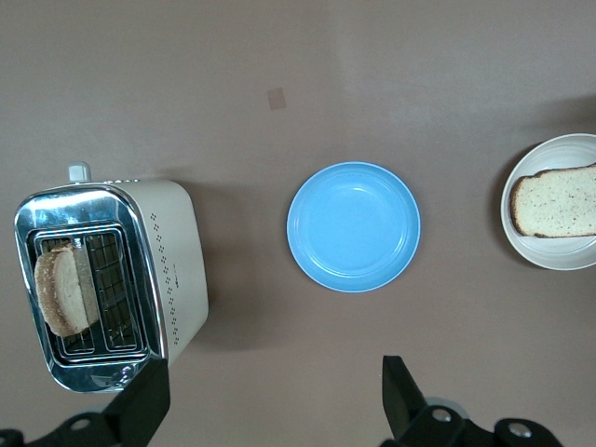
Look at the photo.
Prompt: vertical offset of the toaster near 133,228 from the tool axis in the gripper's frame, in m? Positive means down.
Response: -0.041

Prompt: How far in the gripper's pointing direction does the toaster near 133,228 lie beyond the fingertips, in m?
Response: 0.236

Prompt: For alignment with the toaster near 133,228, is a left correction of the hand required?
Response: yep

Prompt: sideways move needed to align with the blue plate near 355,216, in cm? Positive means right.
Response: +9.3

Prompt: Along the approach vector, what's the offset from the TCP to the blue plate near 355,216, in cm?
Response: 39.5

